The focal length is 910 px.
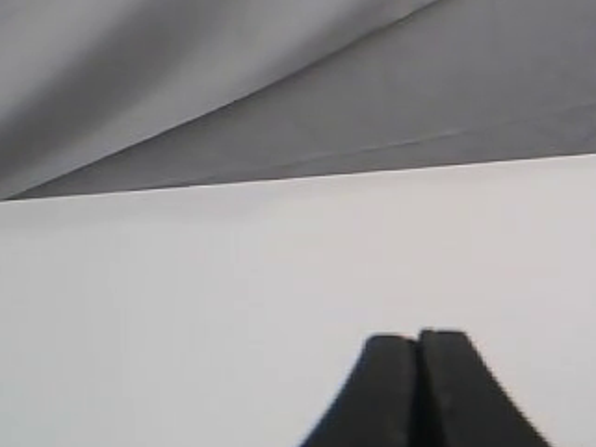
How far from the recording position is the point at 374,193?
2.011 ft

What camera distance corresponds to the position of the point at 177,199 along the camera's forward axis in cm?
63.0

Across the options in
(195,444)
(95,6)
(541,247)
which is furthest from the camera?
(95,6)

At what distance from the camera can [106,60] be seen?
0.768 meters

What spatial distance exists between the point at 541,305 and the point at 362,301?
3.82 inches

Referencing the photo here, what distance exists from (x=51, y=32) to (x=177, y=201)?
21.2 cm

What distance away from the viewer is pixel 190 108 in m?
0.812

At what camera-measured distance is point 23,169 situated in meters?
0.812

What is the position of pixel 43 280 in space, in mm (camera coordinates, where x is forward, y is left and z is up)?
(553, 145, -33)

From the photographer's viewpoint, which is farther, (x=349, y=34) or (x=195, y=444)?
(x=349, y=34)

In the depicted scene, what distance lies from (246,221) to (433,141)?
0.353 m

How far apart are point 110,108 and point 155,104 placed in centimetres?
3.6

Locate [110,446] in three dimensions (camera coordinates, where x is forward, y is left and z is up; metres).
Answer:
(0.424, 0.082, -0.098)

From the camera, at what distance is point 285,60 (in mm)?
802

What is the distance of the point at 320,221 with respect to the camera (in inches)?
23.09

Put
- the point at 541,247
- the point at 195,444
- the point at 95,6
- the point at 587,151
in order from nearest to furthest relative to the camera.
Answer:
1. the point at 195,444
2. the point at 541,247
3. the point at 95,6
4. the point at 587,151

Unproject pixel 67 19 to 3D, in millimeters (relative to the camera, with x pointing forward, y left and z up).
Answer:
(742, 178, 161)

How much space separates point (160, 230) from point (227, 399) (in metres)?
0.178

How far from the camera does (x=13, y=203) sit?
644 mm

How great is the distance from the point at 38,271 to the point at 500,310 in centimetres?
27.2

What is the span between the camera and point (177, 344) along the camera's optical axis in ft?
1.594

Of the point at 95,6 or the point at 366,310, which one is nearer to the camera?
the point at 366,310
